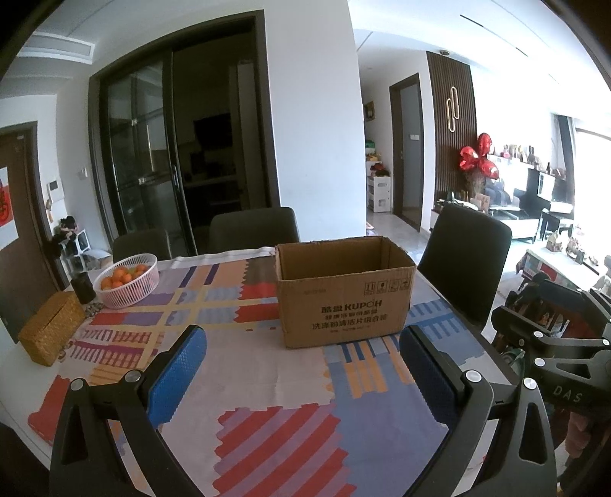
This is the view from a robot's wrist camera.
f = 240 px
Input: The spot at (x=248, y=443) or the spot at (x=167, y=279): which one is farther away from the camera?
Output: spot at (x=167, y=279)
Input: Looking from the camera, how much further away is the cardboard box at (x=345, y=289) than the patchwork tablecloth at (x=274, y=428)? Use mm. Just the number.
Output: 87
Input: How much larger is the depth of the spot at (x=227, y=226) than that of the spot at (x=292, y=404)? Use mm. Just the number.
Output: 628
Input: Does the spot at (x=404, y=111) or the spot at (x=393, y=269) sit farther from the camera?
Output: spot at (x=404, y=111)
Input: quick q: the spot at (x=391, y=123) under 5000 millimeters from the cam?
Output: yes
Input: Straight-line distance, the patchwork tablecloth at (x=274, y=428) to the cardboard box at (x=345, y=289)? Use mm. Just the number.
Output: 237
